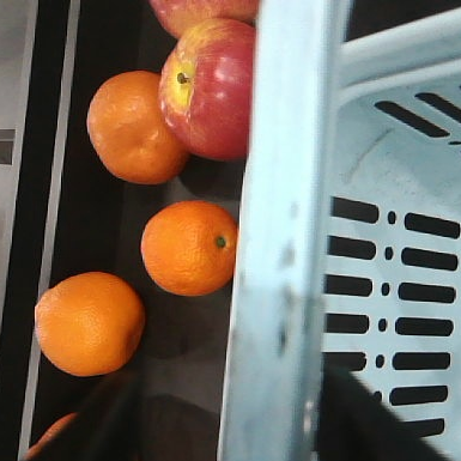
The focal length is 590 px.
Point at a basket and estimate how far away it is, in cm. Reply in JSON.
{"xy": [432, 214], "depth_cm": 29.0}
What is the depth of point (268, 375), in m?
0.089
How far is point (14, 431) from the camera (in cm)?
64.7
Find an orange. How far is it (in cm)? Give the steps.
Location: (135, 144)
Edges: (113, 77), (153, 184)
Span in pixels = √((153 - 113)² + (184 - 77)²) = 114 px
Real span ≈ 8.9 cm
Distance from the camera = focal length · real span / span in pixels = 590 · 8.9 / 114 = 46.1 cm
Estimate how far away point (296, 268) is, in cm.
8.4
